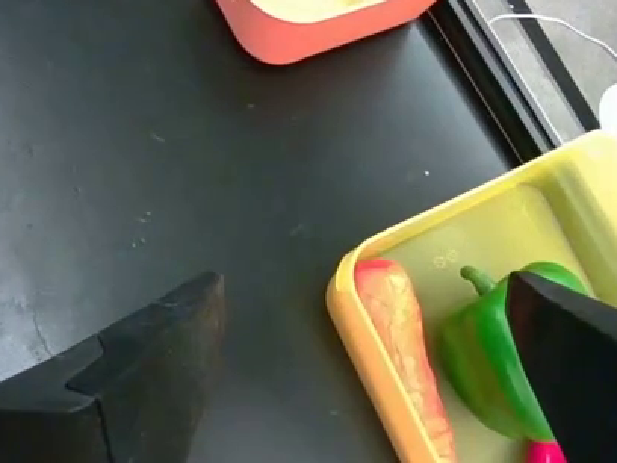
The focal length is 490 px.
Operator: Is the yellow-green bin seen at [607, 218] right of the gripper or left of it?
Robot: right
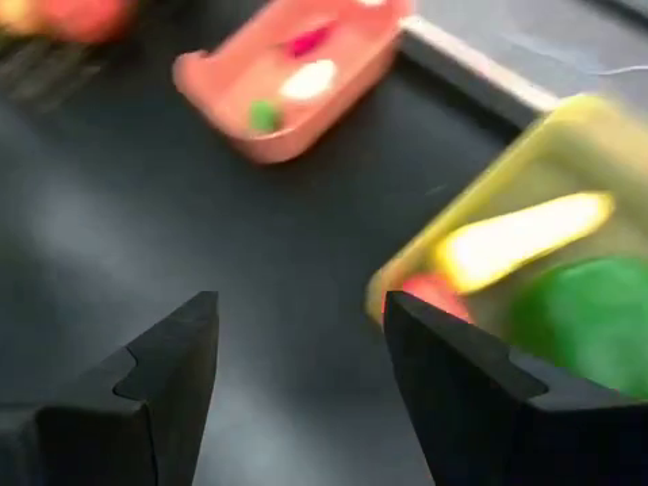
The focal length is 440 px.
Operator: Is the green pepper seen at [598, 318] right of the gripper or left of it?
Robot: right
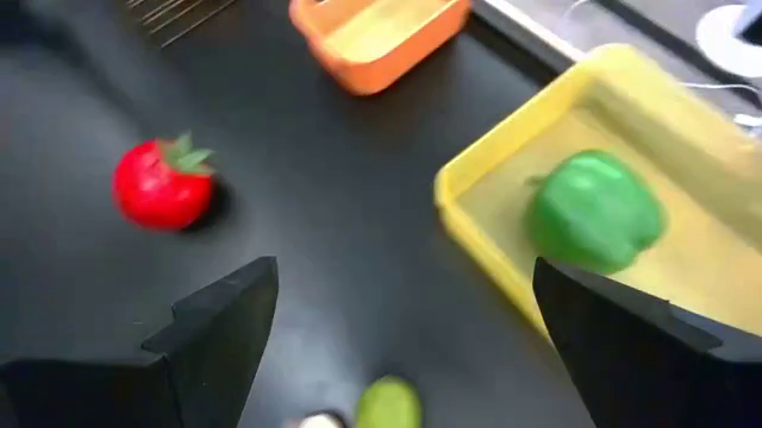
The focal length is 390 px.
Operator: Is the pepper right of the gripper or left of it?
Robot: right
